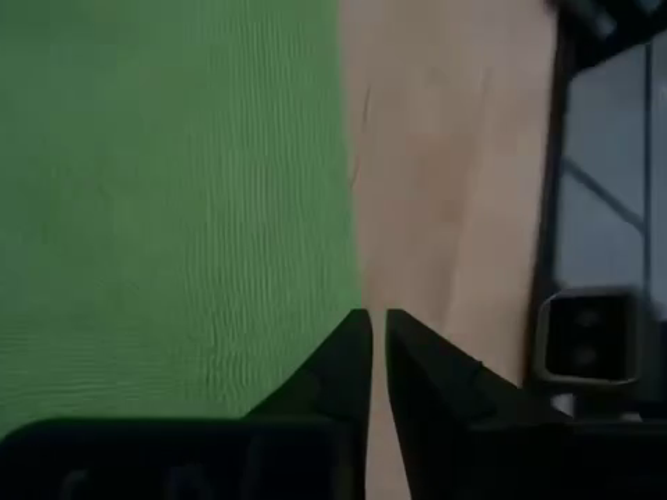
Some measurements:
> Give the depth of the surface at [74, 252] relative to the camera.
0.132 meters
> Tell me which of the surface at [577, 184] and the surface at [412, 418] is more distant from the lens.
the surface at [577, 184]
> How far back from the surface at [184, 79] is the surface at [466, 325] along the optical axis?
0.051 meters
